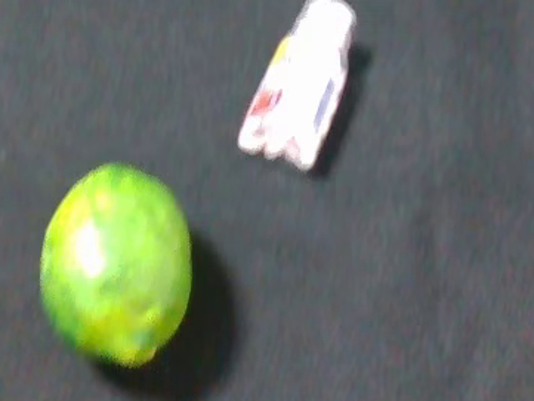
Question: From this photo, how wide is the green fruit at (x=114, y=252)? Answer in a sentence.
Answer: I'd say 63 millimeters.

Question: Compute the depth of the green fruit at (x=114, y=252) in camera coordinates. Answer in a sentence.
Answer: Its depth is about 357 millimeters.

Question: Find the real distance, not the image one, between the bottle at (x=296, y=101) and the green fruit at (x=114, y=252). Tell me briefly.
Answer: About 120 millimeters.

